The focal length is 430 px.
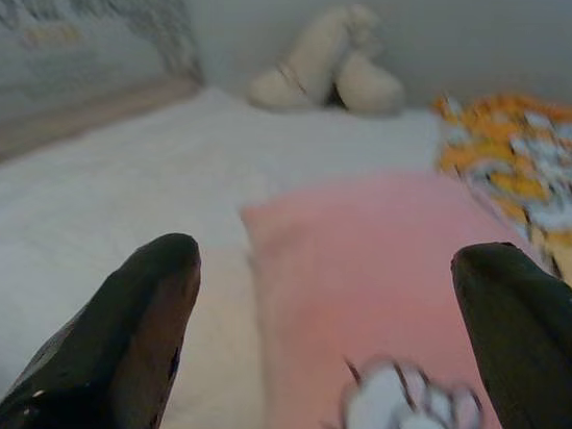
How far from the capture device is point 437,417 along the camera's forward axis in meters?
0.20

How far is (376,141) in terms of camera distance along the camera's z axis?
998mm

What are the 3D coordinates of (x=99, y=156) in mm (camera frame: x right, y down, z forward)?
(-373, -115, 868)

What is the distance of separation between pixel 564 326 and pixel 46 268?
53.4cm

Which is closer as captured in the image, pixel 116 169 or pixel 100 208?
pixel 100 208

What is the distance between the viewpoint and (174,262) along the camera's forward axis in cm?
8.9

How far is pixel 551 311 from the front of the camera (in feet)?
0.22

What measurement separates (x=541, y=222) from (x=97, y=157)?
0.80 metres

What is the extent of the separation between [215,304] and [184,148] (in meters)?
0.55

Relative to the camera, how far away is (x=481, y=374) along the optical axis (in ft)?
0.30

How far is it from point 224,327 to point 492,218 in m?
0.26

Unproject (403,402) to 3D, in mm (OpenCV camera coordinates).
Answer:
(59, 95, 212)

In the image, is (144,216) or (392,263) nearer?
(392,263)

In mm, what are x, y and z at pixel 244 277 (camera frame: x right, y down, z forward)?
(-46, 72, 483)

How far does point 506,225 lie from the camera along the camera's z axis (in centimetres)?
34.6

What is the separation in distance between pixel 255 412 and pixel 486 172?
0.64 meters

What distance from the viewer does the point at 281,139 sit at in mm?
989

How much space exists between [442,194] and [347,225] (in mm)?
98

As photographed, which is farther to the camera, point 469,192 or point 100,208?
point 100,208

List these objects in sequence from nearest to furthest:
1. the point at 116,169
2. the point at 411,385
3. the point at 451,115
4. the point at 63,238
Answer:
the point at 411,385 → the point at 63,238 → the point at 116,169 → the point at 451,115

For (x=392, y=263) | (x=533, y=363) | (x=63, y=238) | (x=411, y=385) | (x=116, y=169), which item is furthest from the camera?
(x=116, y=169)

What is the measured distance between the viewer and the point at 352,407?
217mm

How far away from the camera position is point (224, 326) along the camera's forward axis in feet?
1.37
